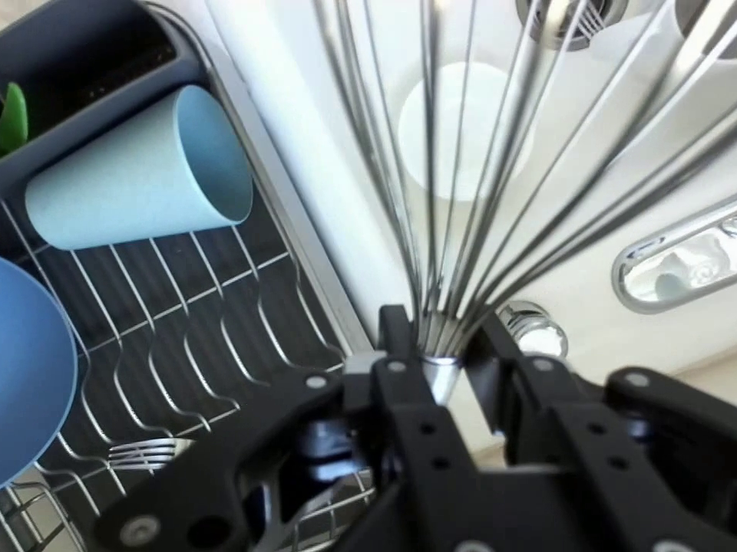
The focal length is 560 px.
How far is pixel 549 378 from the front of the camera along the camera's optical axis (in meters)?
0.126

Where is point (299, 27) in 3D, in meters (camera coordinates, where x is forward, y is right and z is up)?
(0.422, -0.053, 0.187)

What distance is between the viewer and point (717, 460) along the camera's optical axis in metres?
0.107

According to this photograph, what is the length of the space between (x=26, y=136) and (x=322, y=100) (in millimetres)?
208

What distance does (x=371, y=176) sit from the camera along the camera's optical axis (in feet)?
1.427

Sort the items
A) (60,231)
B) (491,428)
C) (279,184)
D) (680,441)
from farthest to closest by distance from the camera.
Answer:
(279,184), (60,231), (491,428), (680,441)

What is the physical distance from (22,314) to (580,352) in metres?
0.420

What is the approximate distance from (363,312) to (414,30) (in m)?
0.233

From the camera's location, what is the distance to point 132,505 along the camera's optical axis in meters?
0.084

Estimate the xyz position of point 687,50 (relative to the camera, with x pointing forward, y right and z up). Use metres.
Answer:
(0.439, 0.239, 0.170)

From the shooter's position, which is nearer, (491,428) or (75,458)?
(491,428)

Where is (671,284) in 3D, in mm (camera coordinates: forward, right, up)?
(428, 222, -6)

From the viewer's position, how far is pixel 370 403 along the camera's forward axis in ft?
0.398

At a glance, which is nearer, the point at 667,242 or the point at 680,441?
the point at 680,441

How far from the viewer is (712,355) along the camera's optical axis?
443mm

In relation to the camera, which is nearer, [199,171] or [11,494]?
[199,171]

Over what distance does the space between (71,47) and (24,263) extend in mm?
186

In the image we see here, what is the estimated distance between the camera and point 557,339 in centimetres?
39.8

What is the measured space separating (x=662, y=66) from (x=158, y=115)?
1.211ft

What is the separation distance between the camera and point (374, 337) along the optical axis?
0.446m

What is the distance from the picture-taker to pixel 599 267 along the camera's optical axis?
1.434 feet

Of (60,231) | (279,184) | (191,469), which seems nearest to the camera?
(191,469)
